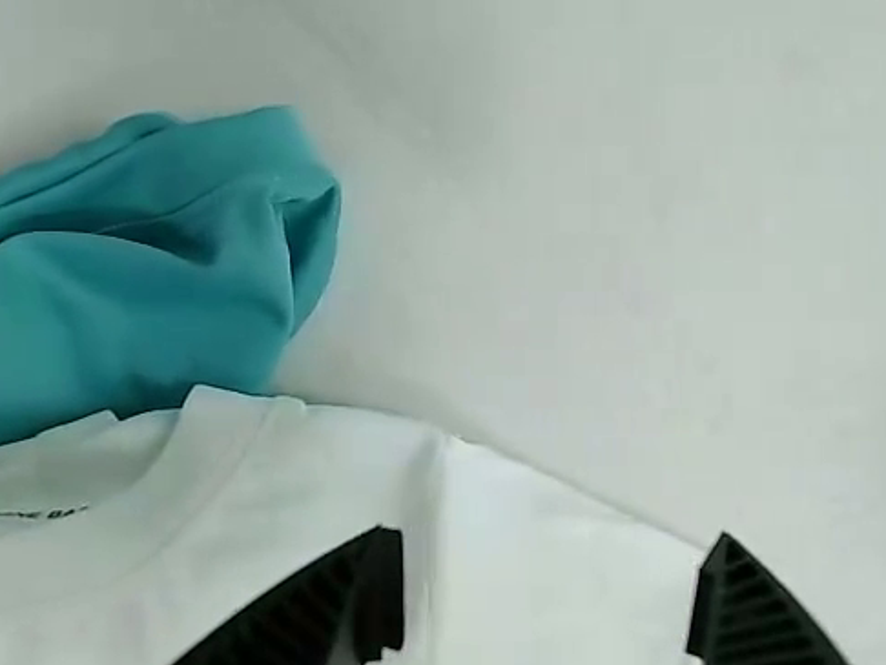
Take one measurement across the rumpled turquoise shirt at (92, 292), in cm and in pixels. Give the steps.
Actual span ≈ 6.7 cm
Endpoints: (63, 151), (119, 416)
Apparent span = √((119 - 63)² + (416 - 151)²) = 271 px
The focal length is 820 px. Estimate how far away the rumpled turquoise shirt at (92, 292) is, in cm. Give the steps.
Depth = focal length · actual span / apparent span = 820 · 6.7 / 271 = 20.3 cm
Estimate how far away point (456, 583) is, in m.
0.216
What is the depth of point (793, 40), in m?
0.229
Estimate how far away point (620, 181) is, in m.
0.234
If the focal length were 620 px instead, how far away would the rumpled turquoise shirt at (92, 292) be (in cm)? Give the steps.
Depth = focal length · actual span / apparent span = 620 · 6.7 / 271 = 15.3 cm
